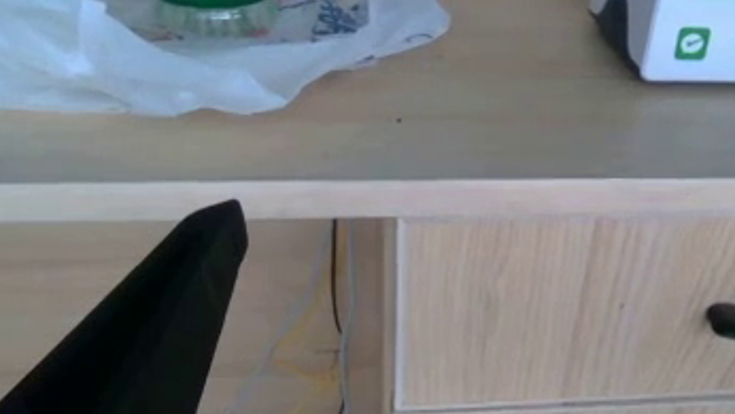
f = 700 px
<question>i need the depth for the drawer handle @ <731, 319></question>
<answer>Close to 34.0 cm.</answer>
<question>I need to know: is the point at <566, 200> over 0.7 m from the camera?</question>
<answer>No</answer>
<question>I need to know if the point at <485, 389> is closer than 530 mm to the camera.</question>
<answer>Yes</answer>
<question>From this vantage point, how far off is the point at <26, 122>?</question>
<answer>It's 33.6 cm away.</answer>
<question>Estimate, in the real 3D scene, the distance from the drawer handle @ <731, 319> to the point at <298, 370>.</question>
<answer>About 71.2 cm, straight-line.</answer>
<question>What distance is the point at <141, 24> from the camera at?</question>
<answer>Close to 39.7 cm.</answer>
